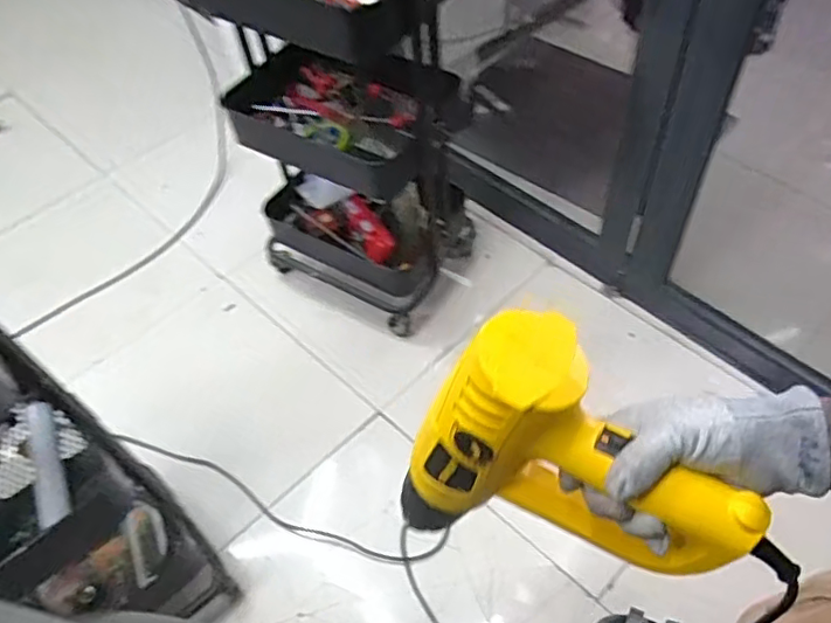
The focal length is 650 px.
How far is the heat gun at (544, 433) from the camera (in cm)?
44.3
